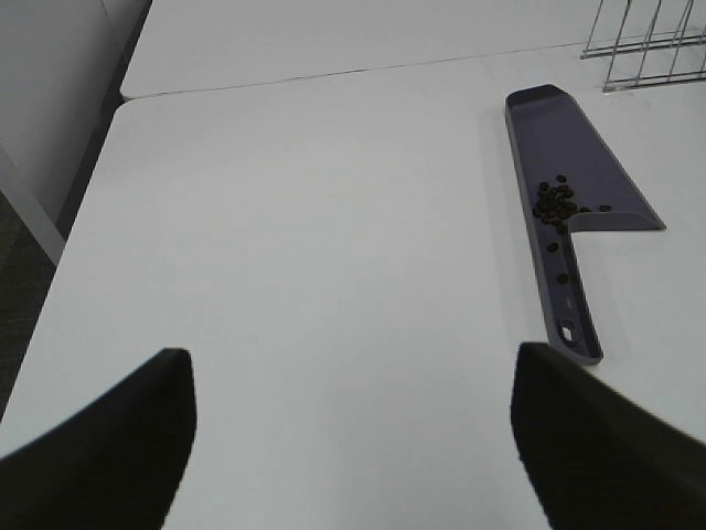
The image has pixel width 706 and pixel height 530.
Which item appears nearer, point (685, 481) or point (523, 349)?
point (685, 481)

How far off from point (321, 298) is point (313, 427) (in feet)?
0.352

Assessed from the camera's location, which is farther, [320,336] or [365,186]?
[365,186]

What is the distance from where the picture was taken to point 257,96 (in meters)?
0.639

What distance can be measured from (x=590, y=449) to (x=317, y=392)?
12.61 inches

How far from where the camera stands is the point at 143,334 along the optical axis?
43.8 centimetres

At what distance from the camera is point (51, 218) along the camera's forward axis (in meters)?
0.575

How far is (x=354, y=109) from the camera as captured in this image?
1.998ft

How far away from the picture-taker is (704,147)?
52.5cm

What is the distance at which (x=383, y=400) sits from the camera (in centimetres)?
38.5

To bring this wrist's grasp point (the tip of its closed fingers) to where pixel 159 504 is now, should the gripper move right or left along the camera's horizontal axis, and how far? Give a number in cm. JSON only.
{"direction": "left", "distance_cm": 3.5}

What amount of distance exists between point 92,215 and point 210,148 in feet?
0.445

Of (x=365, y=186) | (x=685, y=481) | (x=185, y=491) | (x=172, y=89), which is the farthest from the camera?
(x=172, y=89)

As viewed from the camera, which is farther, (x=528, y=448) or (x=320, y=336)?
(x=320, y=336)

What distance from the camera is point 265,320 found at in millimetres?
437

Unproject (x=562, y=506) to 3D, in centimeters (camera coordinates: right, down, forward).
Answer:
(3.8, 4.8, 9.9)

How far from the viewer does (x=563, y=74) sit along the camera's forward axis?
2.034ft

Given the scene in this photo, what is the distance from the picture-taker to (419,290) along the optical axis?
17.49 inches

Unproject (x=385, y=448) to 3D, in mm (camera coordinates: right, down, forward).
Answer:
(23, 138, 362)

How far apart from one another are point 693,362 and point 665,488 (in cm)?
37.9

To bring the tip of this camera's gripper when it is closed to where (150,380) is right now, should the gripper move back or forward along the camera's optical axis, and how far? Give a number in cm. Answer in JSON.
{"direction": "back", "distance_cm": 2.2}

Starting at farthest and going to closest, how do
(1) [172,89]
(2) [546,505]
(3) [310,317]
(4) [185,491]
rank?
(1) [172,89] > (3) [310,317] > (4) [185,491] > (2) [546,505]

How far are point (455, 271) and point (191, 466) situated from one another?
0.246 m

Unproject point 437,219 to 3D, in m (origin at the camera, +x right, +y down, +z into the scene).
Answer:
(0.078, -0.020, 0.494)

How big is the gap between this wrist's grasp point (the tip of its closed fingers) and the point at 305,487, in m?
0.264

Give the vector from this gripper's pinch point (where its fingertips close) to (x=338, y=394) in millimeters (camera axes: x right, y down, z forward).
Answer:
(-9, 78, 270)

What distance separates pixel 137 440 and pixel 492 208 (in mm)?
443
